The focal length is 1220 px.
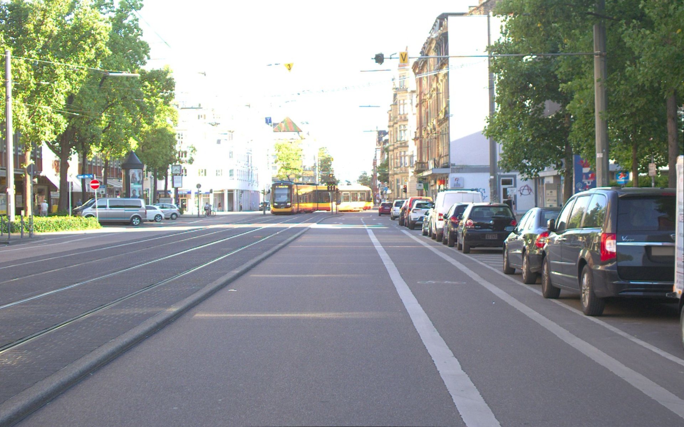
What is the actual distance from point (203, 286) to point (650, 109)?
911 inches

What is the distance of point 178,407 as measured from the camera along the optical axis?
356 inches

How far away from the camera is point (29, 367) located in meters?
10.5

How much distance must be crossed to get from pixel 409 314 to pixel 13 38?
63644 mm

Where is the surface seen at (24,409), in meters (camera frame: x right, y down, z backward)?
(-2.16, 1.36, -8.35)

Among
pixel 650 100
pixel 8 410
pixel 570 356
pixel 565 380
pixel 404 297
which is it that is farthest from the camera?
pixel 650 100

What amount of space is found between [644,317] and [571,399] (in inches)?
287

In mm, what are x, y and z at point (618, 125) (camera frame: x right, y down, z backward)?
(8285, -2471, -36233)

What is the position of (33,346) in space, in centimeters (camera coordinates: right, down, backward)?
(-315, 140, -1254)

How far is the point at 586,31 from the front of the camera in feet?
131

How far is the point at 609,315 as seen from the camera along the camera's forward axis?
16.3 m

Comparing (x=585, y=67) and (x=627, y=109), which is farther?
(x=585, y=67)

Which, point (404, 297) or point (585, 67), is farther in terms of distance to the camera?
point (585, 67)

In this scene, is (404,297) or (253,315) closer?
(253,315)

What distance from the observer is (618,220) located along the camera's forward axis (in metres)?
15.8

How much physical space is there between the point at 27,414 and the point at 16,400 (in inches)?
19.8

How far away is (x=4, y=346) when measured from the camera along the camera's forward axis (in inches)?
479

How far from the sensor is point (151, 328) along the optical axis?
540 inches

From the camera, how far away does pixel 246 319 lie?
51.2ft

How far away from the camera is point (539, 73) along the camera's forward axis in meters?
49.3

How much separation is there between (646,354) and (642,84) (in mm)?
23148

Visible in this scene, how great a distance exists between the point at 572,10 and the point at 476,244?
7.13 m

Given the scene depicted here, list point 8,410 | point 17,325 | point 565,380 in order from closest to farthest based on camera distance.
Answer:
point 8,410 < point 565,380 < point 17,325
